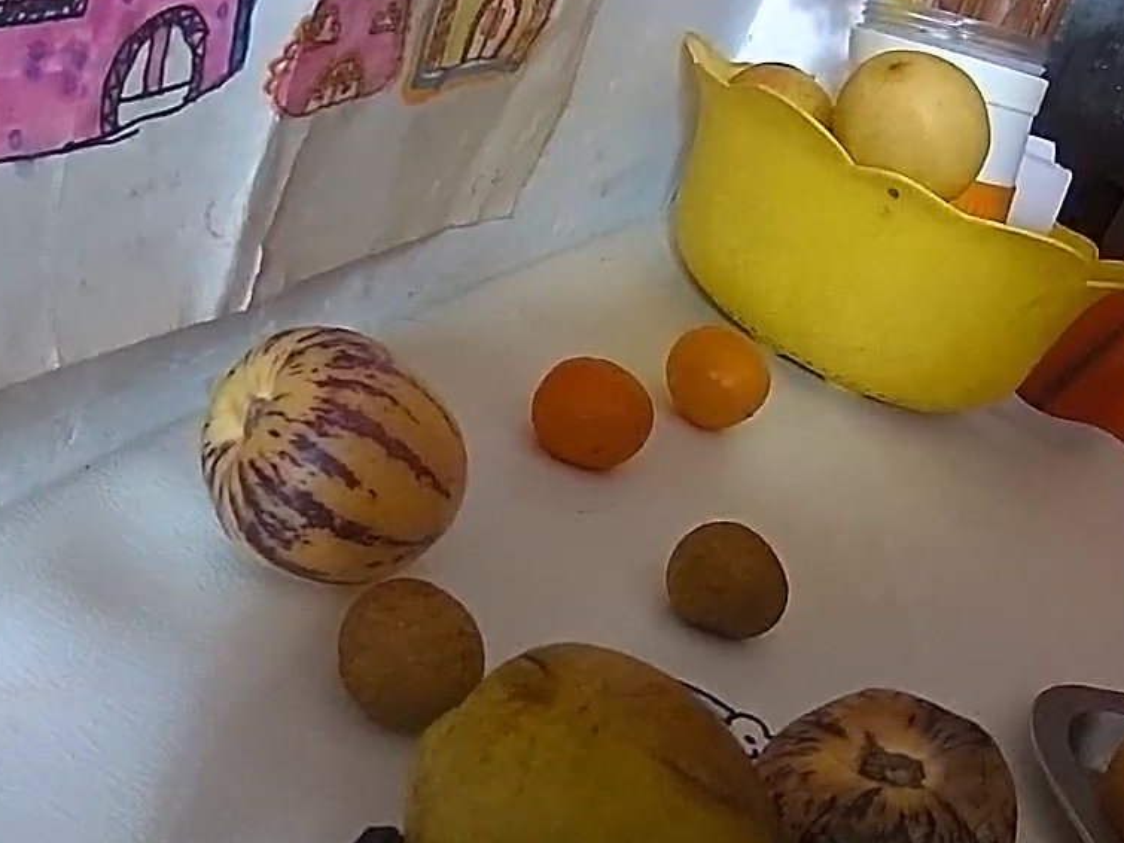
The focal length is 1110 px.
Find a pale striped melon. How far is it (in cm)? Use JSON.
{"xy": [329, 455], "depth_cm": 19.4}
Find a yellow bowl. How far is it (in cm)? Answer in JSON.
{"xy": [925, 307], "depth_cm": 39.3}
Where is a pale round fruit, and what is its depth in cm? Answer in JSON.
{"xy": [908, 112], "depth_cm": 33.9}
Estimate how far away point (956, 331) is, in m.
0.401
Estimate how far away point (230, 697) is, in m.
0.187
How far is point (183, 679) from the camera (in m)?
0.185
